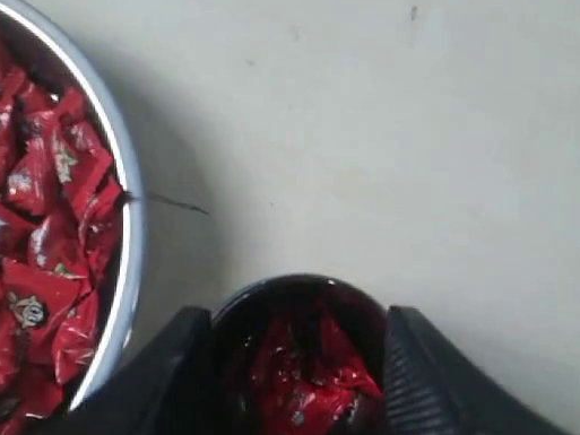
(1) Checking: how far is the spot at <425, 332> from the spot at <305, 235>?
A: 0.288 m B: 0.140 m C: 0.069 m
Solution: B: 0.140 m
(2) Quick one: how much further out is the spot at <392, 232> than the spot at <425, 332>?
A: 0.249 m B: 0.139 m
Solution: B: 0.139 m
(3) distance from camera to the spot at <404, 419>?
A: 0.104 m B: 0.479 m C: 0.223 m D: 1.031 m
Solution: A: 0.104 m
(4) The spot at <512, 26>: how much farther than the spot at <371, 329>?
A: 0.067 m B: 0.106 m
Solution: B: 0.106 m
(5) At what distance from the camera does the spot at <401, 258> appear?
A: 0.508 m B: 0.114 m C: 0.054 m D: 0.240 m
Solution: D: 0.240 m
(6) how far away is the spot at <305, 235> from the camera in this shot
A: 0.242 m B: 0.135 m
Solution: A: 0.242 m
